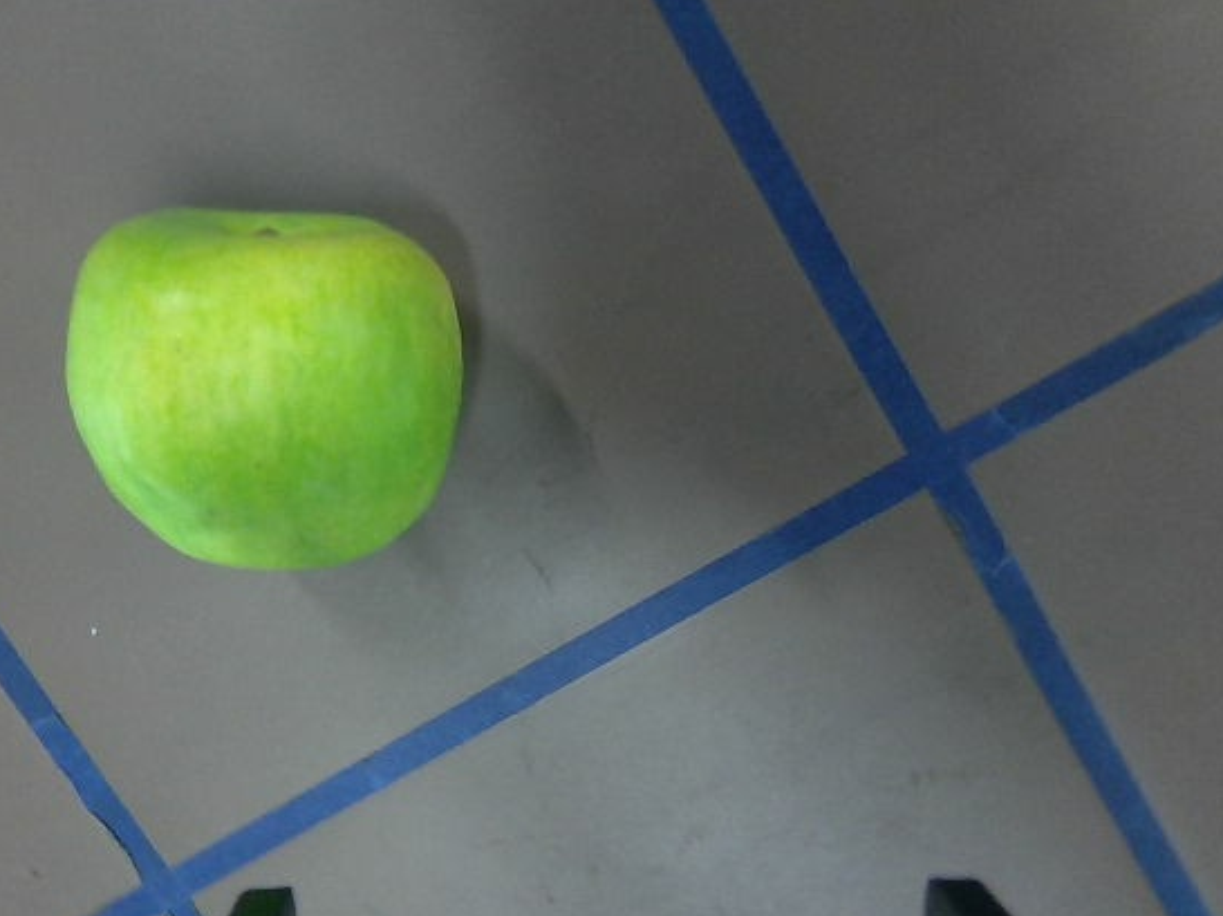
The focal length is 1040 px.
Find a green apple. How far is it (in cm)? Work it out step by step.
Position in the image: (265, 361)
Edges: (69, 383), (460, 396)
Apparent size = √((460 − 69)² + (396 − 383)²) = 391 px
Physical size ≈ 7.7 cm
Distance = focal length × physical size ÷ apparent size = 1040 × 7.7 ÷ 391 = 20.5 cm
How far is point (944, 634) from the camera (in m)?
0.264
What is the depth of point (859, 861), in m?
0.276
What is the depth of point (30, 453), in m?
0.267
